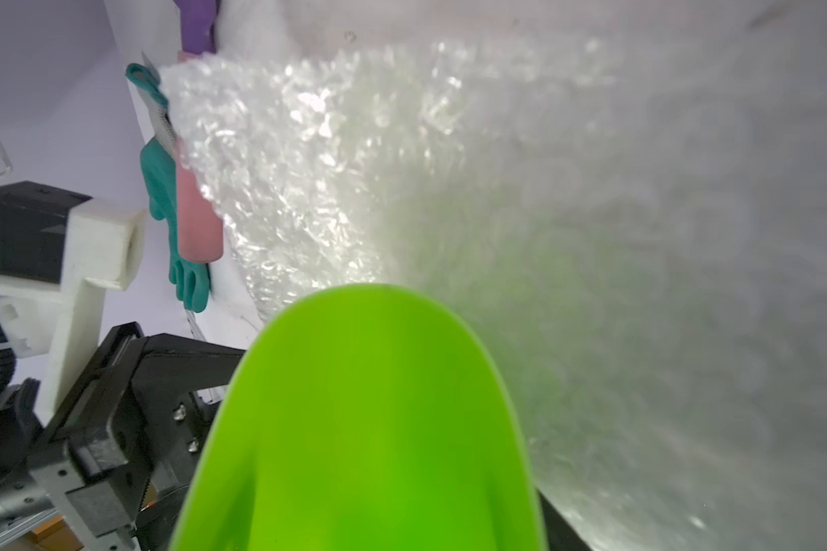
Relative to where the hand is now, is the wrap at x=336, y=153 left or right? left
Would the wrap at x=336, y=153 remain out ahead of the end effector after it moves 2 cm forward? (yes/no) yes
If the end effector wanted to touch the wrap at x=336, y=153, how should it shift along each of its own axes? 1.0 cm to the left, 7.7 cm up, 4.4 cm forward
